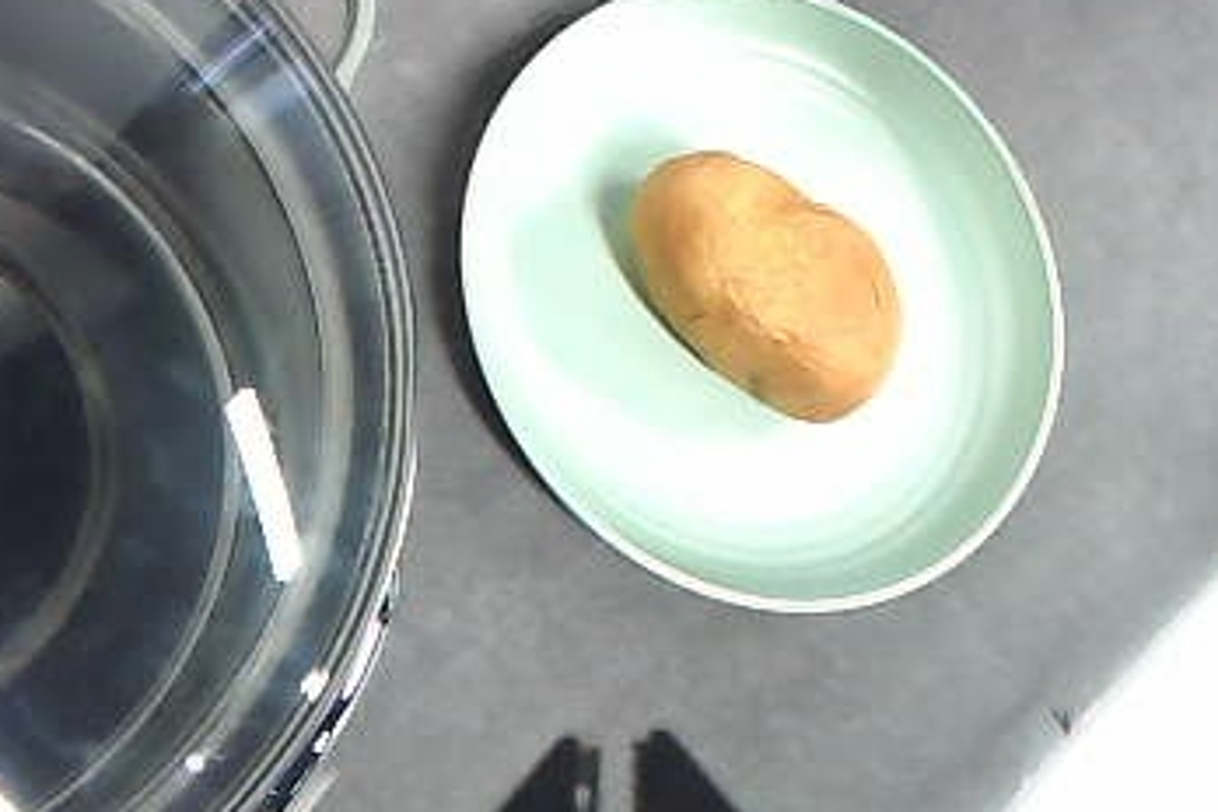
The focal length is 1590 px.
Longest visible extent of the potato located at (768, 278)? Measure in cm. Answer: Approx. 9.1 cm
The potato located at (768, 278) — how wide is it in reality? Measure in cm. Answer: Approx. 5.7 cm
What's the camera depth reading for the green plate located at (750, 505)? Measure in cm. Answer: Approx. 49.5 cm
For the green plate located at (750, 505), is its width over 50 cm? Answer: No
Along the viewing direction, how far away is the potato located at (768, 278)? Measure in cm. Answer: Approx. 46.8 cm
